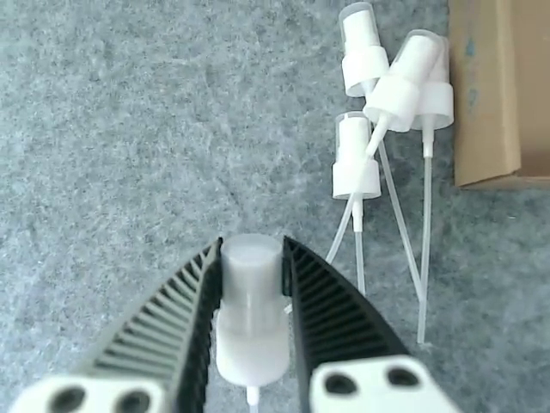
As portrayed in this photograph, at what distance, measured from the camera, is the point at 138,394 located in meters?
0.071

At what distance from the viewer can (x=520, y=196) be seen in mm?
185

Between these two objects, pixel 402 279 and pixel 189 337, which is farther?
pixel 402 279

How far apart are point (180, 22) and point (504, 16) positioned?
153 mm

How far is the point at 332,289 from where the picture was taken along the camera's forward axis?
105 mm

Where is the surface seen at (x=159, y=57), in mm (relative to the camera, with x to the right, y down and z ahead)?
(-62, -82, 208)

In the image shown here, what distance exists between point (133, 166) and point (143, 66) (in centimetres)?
5.4

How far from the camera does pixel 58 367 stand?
20.3 centimetres

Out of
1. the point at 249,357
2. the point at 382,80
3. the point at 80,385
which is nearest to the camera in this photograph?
the point at 80,385

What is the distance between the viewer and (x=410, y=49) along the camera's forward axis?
0.168 m

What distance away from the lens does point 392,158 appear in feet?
0.625

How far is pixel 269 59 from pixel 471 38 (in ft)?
0.307

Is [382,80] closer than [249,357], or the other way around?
[249,357]

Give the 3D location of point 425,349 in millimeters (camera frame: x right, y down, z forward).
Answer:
(71, 66, 184)

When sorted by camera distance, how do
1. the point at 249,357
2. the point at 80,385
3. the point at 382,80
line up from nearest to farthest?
1. the point at 80,385
2. the point at 249,357
3. the point at 382,80

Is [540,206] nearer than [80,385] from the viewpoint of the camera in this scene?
No

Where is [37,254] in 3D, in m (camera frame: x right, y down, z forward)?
(-0.127, 0.024, 0.208)

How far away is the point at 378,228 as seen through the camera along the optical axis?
0.189 metres

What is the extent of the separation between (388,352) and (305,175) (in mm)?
121

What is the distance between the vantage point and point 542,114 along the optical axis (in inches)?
7.83

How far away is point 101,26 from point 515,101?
0.207 meters

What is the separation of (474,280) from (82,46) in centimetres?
23.7

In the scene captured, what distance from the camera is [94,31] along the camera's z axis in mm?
215
